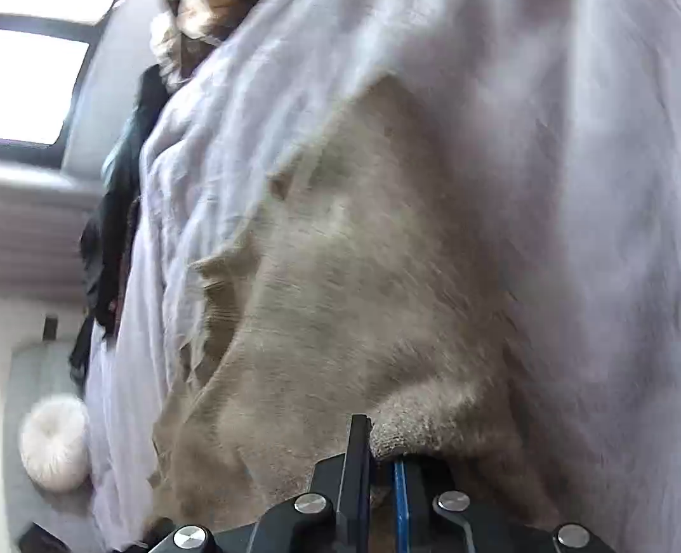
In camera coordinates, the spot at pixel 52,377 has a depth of 132 cm.
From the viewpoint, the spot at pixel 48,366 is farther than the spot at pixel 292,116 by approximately 116 cm.
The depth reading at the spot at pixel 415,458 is 9 cm.
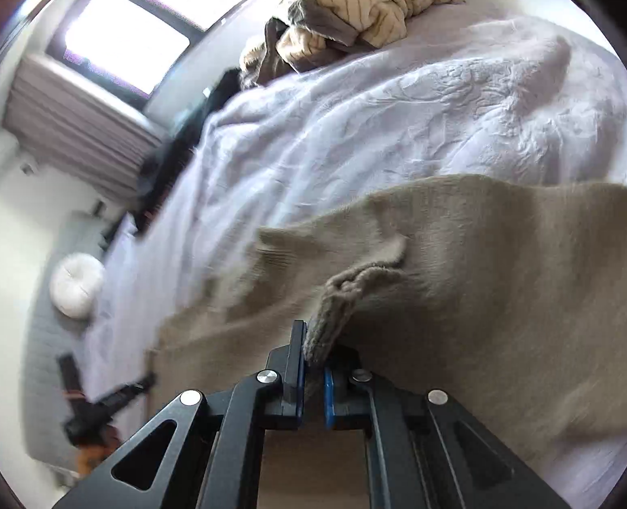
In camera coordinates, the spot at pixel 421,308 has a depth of 12 cm.
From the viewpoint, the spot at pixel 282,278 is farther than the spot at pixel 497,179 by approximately 8 cm.
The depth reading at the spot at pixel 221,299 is 23 cm.
